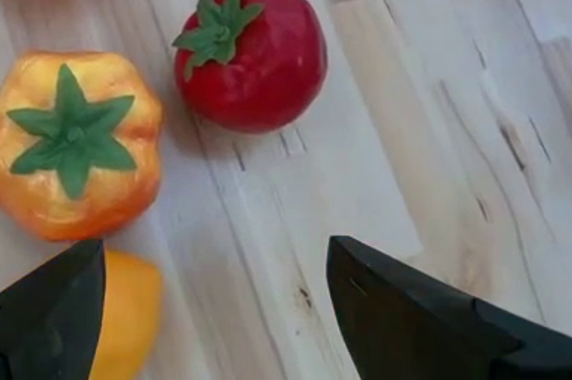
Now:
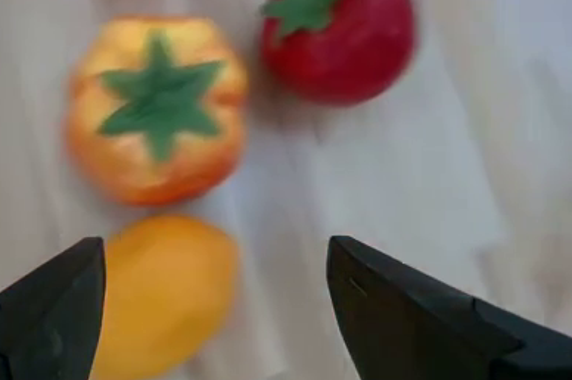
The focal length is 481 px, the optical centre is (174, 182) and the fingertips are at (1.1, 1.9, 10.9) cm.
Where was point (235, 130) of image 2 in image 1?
[149, 162]
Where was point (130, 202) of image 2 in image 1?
[49, 238]
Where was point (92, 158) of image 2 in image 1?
[8, 196]
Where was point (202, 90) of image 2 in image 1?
[114, 125]
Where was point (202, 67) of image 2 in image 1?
[113, 102]
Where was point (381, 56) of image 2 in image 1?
[289, 85]
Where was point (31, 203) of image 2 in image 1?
out of view
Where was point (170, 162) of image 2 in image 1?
[86, 198]
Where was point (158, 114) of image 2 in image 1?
[71, 150]
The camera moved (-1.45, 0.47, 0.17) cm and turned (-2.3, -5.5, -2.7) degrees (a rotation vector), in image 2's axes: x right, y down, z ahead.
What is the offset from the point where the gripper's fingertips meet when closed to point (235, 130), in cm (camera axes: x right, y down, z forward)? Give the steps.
In image 1: (149, 162)
Lens distortion: small
Corrected for the turn = (149, 162) rotated by (2.3, 5.5, 2.7) degrees = (197, 143)
Disparity in x = 197 - 235 = -38 px
Pixels from centre = 197 - 174 = 23 px
Depth = (focal length * move right - pixels from centre * move ahead) / disparity = (481 * (-1.45) - 23 * 0.17) / (-38) = (-697.45 - 3.91) / (-38) = -701.36 / (-38) = 18.5 cm
Right of the camera = (x - centre x) * depth / focal length = (235 - 174) * 18.5 / 481 = 2.3 cm
Down from the camera = (y - centre y) * depth / focal length = (130 - 182) * 18.5 / 481 = -2.0 cm
Offset = (right, down, depth) - fingertips = (2.3, -2.0, 18.5) - (1.1, 1.9, 10.9) = (1.2, -3.9, 7.6) cm
Between the fingers? no
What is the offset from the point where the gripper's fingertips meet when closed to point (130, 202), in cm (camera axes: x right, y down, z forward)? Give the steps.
In image 1: (49, 238)
Lens distortion: small
Corrected for the turn = (49, 238) rotated by (2.3, 5.5, 2.7) degrees = (96, 213)
Disparity in x = 96 - 130 = -34 px
Pixels from centre = 96 - 174 = -78 px
Depth = (focal length * move right - pixels from centre * move ahead) / disparity = (481 * (-1.45) - (-78) * 0.17) / (-34) = (-697.45 - (-13.26)) / (-34) = -684.19 / (-34) = 20.1 cm
Right of the camera = (x - centre x) * depth / focal length = (130 - 174) * 20.1 / 481 = -1.8 cm
Down from the camera = (y - centre y) * depth / focal length = (202 - 182) * 20.1 / 481 = 0.8 cm
Offset = (right, down, depth) - fingertips = (-1.8, 0.8, 20.1) - (1.1, 1.9, 10.9) = (-2.9, -1.1, 9.2) cm
Between the fingers? no
